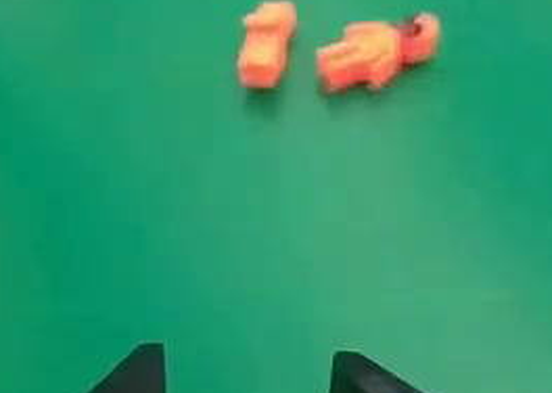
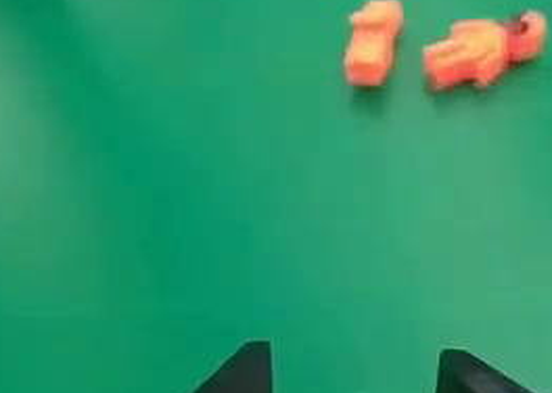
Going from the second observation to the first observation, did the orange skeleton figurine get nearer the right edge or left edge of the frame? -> left edge
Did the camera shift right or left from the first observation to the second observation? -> left
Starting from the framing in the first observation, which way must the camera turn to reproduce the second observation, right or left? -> left
